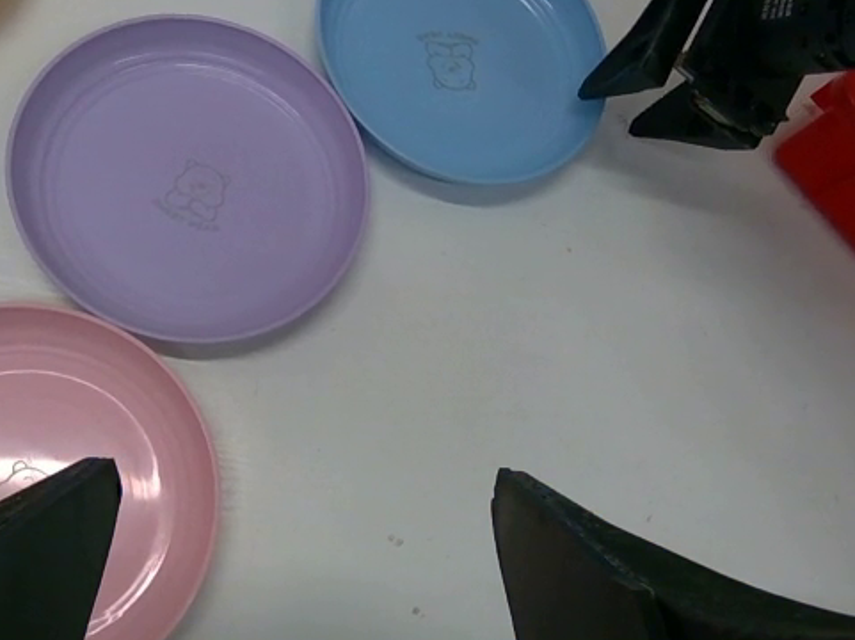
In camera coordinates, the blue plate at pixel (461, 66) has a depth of 46 centimeters.
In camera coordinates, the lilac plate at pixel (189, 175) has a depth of 41 centimeters.
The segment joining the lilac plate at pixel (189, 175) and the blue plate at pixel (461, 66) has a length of 20 centimeters.
